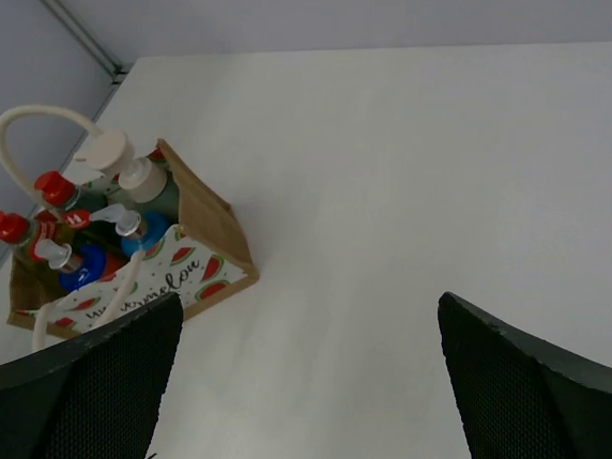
The red cap near column 56, row 187 is approximately 35 millimetres in width.
The direct distance between the canvas bag near column 201, row 260 and the red cap near column 56, row 187 works out to 163 millimetres.
